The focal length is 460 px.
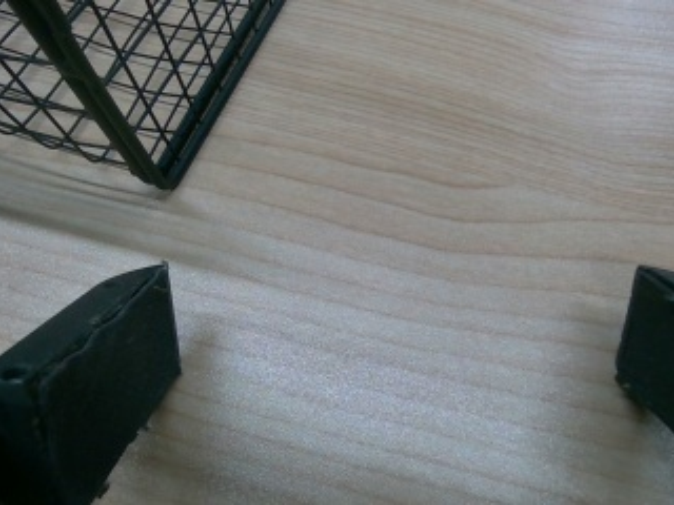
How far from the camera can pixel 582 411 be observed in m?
0.090

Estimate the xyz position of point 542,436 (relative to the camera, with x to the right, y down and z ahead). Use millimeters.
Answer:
(41, 36, 88)

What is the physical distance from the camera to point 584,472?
8.5 cm

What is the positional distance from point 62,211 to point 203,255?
0.039 meters

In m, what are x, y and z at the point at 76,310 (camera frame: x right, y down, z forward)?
(-0.037, 0.008, 0.067)

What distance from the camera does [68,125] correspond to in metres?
0.129

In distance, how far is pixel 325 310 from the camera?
0.102 metres

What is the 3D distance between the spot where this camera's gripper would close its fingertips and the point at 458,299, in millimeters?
17

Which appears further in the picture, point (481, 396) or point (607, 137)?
point (607, 137)

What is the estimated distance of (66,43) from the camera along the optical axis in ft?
0.251

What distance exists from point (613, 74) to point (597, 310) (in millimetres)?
76

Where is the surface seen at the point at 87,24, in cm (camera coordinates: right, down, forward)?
(-7.8, -7.2, 14.7)

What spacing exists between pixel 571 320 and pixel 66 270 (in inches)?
4.56

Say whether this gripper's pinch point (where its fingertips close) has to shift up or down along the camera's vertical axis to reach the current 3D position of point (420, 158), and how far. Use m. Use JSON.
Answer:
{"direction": "up", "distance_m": 0.031}

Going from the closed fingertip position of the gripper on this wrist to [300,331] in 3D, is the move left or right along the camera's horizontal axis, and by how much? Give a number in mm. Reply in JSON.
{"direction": "left", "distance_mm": 22}

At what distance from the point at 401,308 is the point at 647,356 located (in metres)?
0.047

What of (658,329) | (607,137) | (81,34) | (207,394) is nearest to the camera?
(658,329)

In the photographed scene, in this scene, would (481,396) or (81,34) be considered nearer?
(481,396)

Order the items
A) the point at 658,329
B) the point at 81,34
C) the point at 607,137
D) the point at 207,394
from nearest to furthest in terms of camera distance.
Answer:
the point at 658,329 < the point at 207,394 < the point at 607,137 < the point at 81,34

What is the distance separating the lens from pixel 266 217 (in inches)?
4.46

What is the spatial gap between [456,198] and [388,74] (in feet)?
0.151

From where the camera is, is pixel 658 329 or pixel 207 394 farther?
pixel 207 394

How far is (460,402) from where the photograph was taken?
92mm

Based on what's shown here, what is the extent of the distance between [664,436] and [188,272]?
10.6 centimetres

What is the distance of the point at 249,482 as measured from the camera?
0.286 ft

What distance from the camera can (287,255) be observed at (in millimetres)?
108

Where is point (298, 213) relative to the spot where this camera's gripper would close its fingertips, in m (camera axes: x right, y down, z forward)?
(-0.023, -0.016, 0.001)
